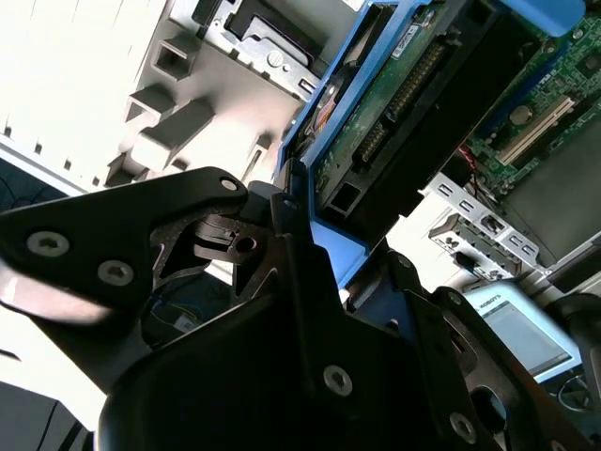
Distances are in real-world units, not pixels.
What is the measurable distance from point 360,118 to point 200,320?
1767 millimetres

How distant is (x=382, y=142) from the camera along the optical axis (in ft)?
0.40

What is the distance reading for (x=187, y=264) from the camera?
4.16 inches

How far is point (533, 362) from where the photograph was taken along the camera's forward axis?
1.828 feet

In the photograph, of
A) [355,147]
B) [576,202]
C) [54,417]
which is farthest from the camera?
[54,417]

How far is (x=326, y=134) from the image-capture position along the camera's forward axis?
15.5 centimetres

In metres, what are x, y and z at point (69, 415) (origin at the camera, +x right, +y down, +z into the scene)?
(-0.577, 0.482, 0.920)

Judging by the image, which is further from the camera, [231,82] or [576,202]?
[231,82]

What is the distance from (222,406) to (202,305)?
1.75m

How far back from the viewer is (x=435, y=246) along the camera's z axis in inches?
19.73

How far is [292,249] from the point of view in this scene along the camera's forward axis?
0.307ft

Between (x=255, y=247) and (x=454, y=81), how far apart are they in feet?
0.26

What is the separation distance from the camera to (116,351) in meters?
0.07

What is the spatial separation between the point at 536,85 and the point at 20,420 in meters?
1.26

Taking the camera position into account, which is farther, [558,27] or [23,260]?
[558,27]

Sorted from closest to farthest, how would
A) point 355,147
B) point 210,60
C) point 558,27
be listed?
point 558,27 → point 355,147 → point 210,60

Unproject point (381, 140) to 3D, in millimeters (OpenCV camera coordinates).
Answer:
(27, -27, 122)

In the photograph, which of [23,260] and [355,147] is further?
[355,147]

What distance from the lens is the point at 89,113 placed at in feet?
1.46

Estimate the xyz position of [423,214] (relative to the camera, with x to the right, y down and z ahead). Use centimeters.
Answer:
(16.0, -1.1, 47.7)

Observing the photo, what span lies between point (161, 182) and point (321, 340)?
0.06 m

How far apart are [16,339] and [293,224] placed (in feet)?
0.23

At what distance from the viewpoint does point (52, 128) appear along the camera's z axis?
1.507ft
